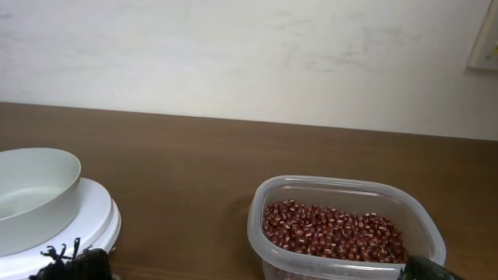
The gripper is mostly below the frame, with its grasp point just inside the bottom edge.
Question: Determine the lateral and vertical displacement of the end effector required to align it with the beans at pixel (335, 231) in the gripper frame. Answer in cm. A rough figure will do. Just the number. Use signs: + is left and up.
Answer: [-7, -11]

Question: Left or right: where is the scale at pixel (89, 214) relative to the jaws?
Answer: left

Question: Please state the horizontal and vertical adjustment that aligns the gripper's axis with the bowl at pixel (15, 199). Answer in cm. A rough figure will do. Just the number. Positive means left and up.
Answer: [25, -10]

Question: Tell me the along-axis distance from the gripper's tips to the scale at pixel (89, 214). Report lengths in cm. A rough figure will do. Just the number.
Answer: 18

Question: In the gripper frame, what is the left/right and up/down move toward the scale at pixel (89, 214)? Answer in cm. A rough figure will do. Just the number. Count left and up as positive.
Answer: [17, -11]

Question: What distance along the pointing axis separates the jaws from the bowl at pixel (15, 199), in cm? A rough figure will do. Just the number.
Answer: 19

